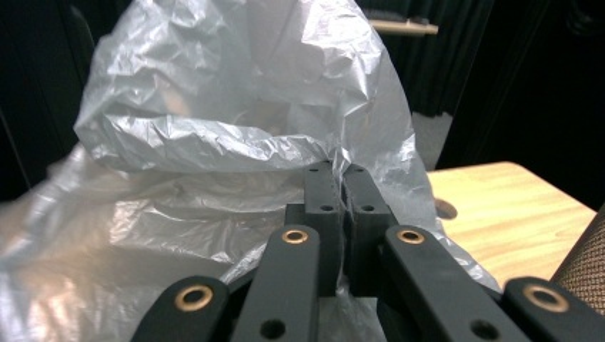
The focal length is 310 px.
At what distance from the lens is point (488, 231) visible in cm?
41.6

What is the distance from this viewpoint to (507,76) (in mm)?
1262

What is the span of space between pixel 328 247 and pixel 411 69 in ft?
7.733

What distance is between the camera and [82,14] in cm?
107.4

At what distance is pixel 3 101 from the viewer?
3.141ft

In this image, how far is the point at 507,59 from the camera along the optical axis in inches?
49.20

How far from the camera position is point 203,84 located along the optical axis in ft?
0.515

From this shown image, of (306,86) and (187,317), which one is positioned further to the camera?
(306,86)

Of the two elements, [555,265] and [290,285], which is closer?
[290,285]

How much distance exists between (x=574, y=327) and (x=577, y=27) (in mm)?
1570

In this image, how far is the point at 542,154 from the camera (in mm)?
1306

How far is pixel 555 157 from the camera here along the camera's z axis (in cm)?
127.1

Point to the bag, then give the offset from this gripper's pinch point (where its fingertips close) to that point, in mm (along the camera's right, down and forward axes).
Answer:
(236,107), offset (-43, -39, 41)

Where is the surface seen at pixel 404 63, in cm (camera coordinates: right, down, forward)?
(70.8, -75.6, 215.3)

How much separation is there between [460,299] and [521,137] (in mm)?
1629

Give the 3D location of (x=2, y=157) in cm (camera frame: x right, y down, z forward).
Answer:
(-99.0, -4.7, 101.3)

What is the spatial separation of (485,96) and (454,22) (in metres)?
1.066
